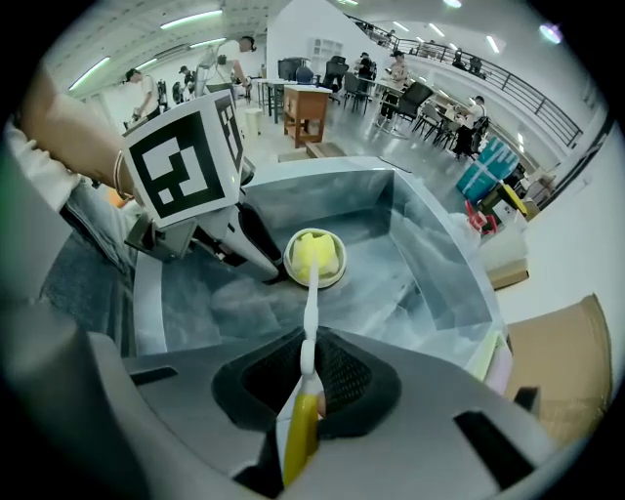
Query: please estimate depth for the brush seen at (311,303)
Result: 121 mm
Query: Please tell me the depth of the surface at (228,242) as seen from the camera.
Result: 117 mm
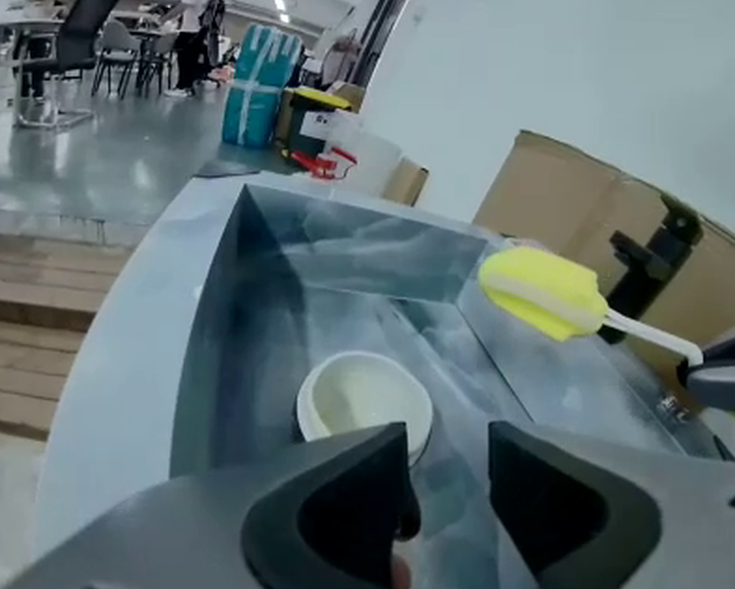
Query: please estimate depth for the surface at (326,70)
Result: 3881 mm
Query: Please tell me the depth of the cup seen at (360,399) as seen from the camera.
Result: 216 mm
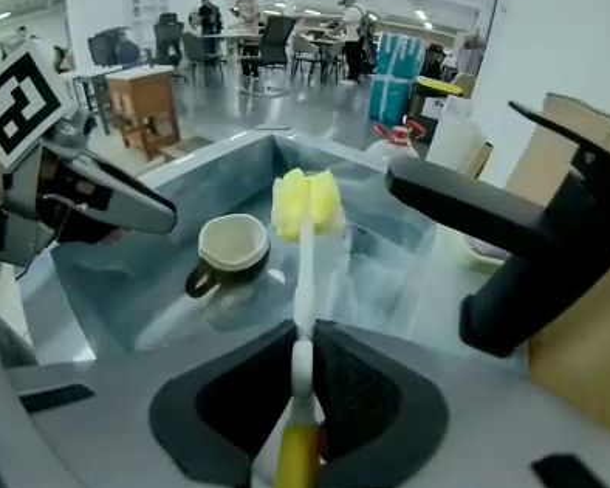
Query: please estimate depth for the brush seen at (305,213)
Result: 172 mm
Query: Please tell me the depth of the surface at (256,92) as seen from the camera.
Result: 2841 mm
